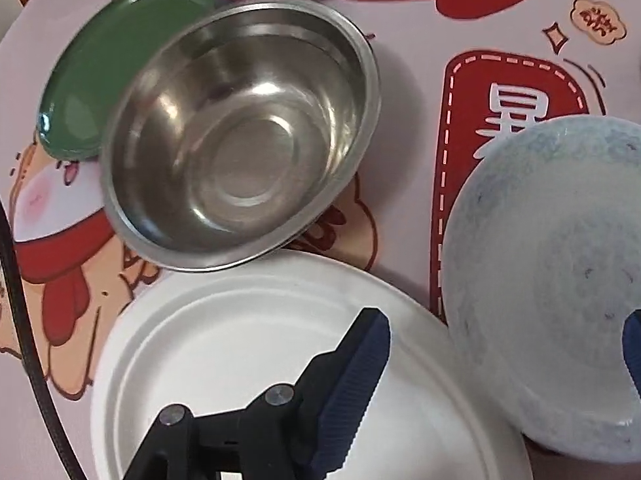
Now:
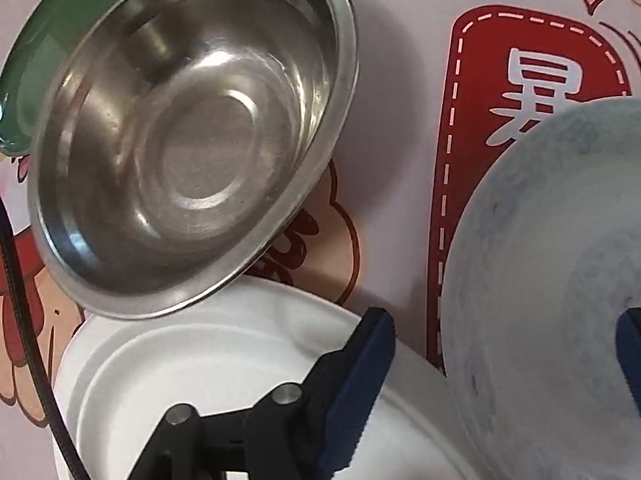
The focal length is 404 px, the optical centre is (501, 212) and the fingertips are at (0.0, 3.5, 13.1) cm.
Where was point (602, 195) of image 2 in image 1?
[564, 191]
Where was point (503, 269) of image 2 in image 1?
[487, 246]
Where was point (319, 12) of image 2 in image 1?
[349, 59]
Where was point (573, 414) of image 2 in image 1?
[548, 361]
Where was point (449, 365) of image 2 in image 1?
[449, 316]
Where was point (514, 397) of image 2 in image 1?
[499, 343]
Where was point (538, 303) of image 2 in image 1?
[515, 272]
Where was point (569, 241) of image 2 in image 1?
[539, 226]
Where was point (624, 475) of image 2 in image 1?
[595, 416]
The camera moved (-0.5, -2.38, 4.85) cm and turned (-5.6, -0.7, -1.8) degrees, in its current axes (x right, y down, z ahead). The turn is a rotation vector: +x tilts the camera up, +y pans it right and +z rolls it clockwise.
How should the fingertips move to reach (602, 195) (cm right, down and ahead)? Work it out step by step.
Match in image 1: (564, 191)
Lens distortion: small
Corrected for the turn = (564, 191) rotated by (5.6, 0.7, 1.8) degrees = (571, 153)
Shift in y = 153 − 195 = -42 px
Pixels from centre = 153 − 212 = -59 px
Depth = (focal length × move down − pixels from centre × move ahead) / shift = (404 × (-2.38) − (-59) × 4.85) / (-42) = (-961.52 − (-286.15)) / (-42) = -675.37 / (-42) = 16.1 cm
Right of the camera = (x − centre x) × depth / focal length = (602 − 501) × 16.1 / 404 = 4.0 cm
Down from the camera = (y − centre y) × depth / focal length = (195 − 212) × 16.1 / 404 = -0.7 cm
From the fingertips = (right, down, depth) − fingertips = (4.0, -0.7, 16.1) − (0.0, 3.5, 13.1) = (4.0, -4.2, 3.0) cm
Is that point where the fingertips would close? no
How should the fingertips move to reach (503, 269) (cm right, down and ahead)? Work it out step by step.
Match in image 1: (487, 246)
Lens distortion: small
Corrected for the turn = (487, 246) rotated by (5.6, 0.7, 1.8) degrees = (492, 206)
Shift in y = 206 − 269 = -63 px
Pixels from centre = 206 − 212 = -6 px
Depth = (focal length × move down − pixels from centre × move ahead) / shift = (404 × (-2.38) − (-6) × 4.85) / (-63) = (-961.52 − (-29.1)) / (-63) = -932.42 / (-63) = 14.8 cm
Right of the camera = (x − centre x) × depth / focal length = (503 − 501) × 14.8 / 404 = 0.1 cm
Down from the camera = (y − centre y) × depth / focal length = (269 − 212) × 14.8 / 404 = 2.1 cm
From the fingertips = (right, down, depth) − fingertips = (0.1, 2.1, 14.8) − (0.0, 3.5, 13.1) = (0.1, -1.4, 1.7) cm
Is that point where the fingertips would close? no
